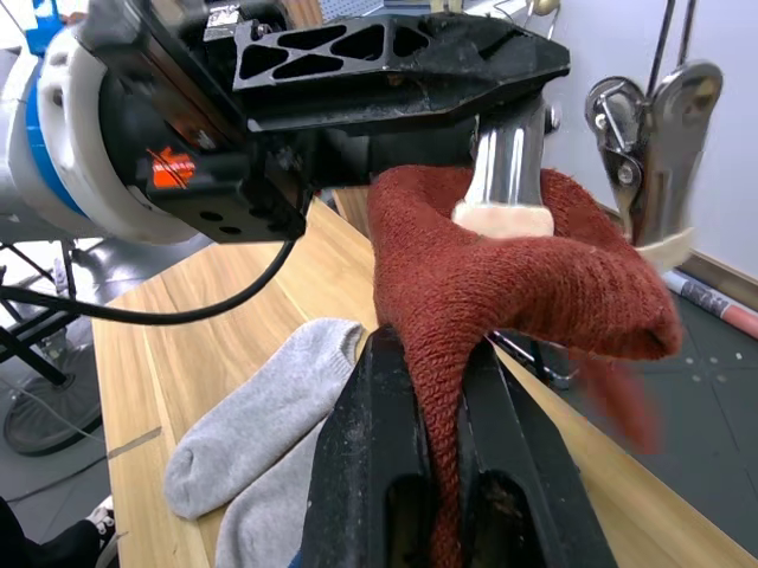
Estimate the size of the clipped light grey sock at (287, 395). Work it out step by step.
Physical size ≈ 18.4 cm
Edge pixels: (169, 504), (361, 327)
Apparent size = √((361 - 169)² + (504 - 327)²) = 261 px
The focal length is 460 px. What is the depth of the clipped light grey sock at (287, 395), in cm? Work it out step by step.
Distance = focal length × physical size / apparent size = 460 × 18.4 / 261 = 32.4 cm
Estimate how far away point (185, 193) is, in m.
0.123
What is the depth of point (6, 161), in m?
0.129
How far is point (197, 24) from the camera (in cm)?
11.2
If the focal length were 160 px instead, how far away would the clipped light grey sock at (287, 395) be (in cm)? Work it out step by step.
Distance = focal length × physical size / apparent size = 160 × 18.4 / 261 = 11.3 cm
